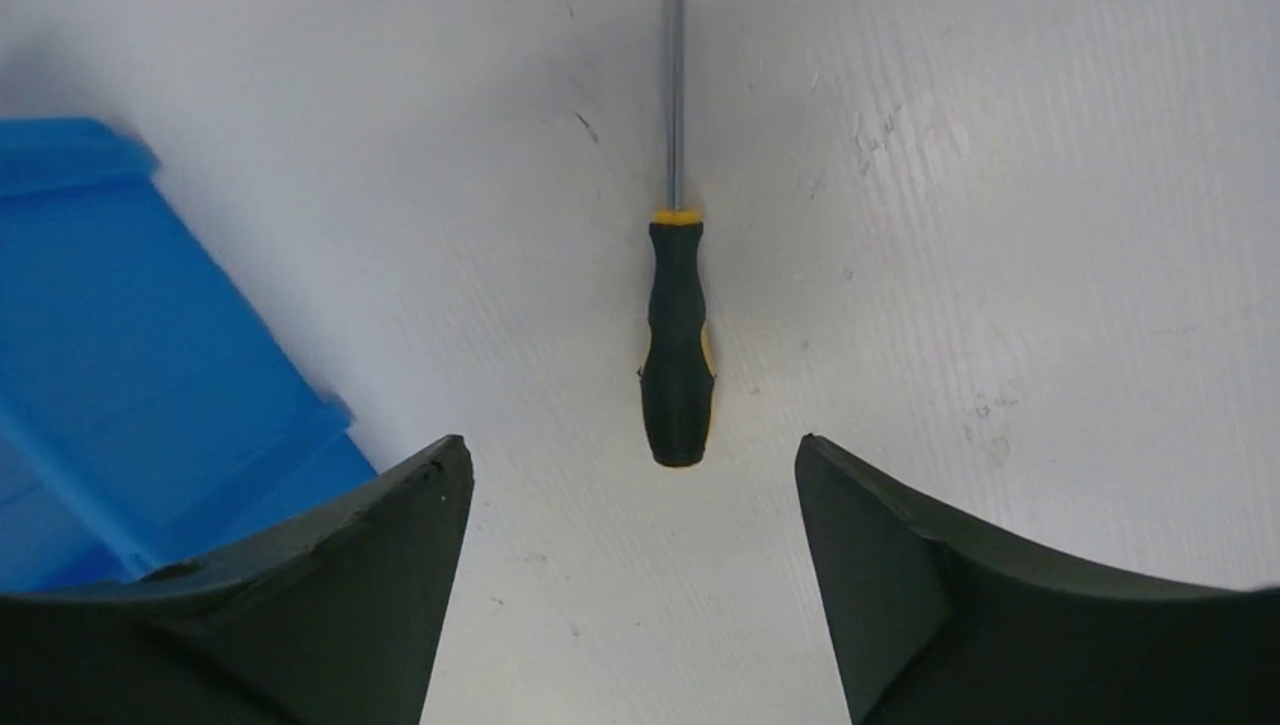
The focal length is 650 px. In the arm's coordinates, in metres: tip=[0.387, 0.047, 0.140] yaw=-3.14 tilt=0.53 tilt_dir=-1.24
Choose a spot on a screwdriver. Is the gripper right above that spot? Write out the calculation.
Screwdriver: at (676, 346)
Spot straight below the gripper: (690, 311)
Gap right in the picture ≈ -0.004 m
Gap up in the picture ≈ -0.012 m
Picture right, in the arm's axes = (cos(yaw), sin(yaw)) = (cos(-3.14), sin(-3.14)) = (-1.000, -0.002)
Picture up, in the arm's axes = (-sin(yaw), cos(yaw)) = (0.002, -1.000)
Move = gap right × picture right + gap up × picture up = -0.004 × (-1.000, -0.002) + (-0.012) × (0.002, -1.000) = (0.004, 0.012) m
Target = tip + move = (0.387, 0.047) + (0.004, 0.012) = (0.391, 0.059) m
Distance to move = √(0.004² + 0.012²) = 0.013 m
Lined up (within 0.02 m)? 0.013 < 0.02, so yes
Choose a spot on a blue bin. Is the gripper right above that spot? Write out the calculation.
Blue bin: at (135, 346)
Spot straight below the gripper: (690, 311)
Gap right in the picture ≈ -0.202 m
Gap up in the picture ≈ -0.009 m
Picture right, in the arm's axes = (cos(yaw), sin(yaw)) = (cos(-3.14), sin(-3.14)) = (-1.000, -0.002)
Picture up, in the arm's axes = (-sin(yaw), cos(yaw)) = (0.002, -1.000)
Move = gap right × picture right + gap up × picture up = -0.202 × (-1.000, -0.002) + (-0.009) × (0.002, -1.000) = (0.202, 0.009) m
Target = tip + move = (0.387, 0.047) + (0.202, 0.009) = (0.589, 0.056) m
Distance to move = √(0.202² + 0.009²) = 0.202 m
Lined up (within 0.02 m)? 0.202 ≥ 0.02, so no
